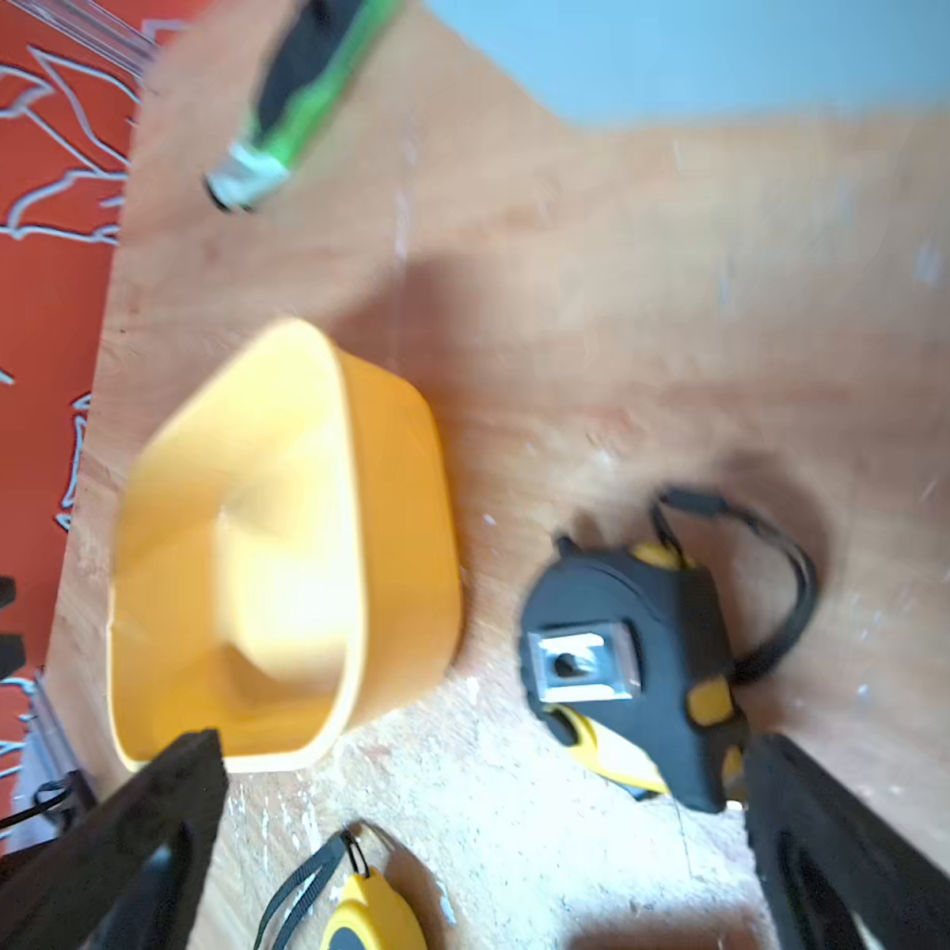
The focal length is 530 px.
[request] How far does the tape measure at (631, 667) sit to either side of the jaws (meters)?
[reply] right by 0.038 meters
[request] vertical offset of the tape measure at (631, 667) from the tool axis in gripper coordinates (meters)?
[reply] down by 0.025 meters
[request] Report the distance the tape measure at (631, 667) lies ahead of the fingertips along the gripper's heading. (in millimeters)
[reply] 46 millimeters
